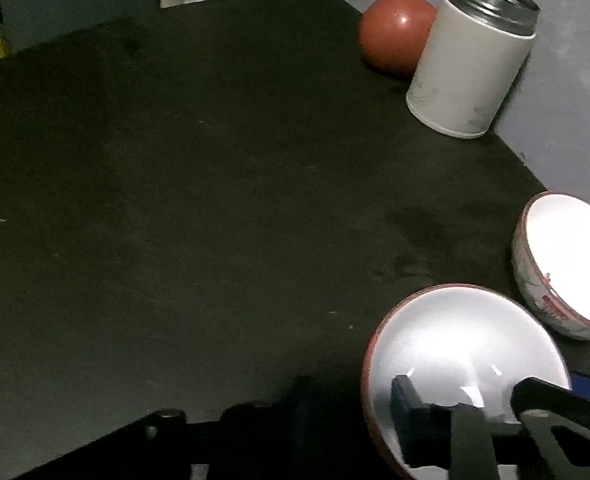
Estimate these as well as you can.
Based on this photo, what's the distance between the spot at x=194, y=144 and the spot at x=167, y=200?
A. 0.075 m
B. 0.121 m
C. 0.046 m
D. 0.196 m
C.
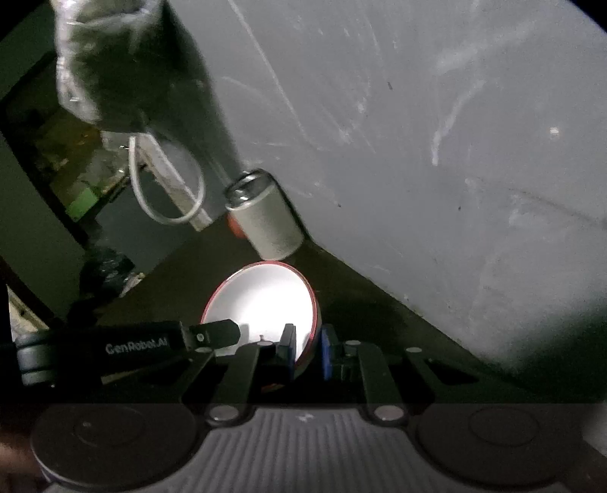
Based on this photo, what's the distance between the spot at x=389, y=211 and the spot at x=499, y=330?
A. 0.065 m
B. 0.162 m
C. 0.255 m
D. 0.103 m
D.
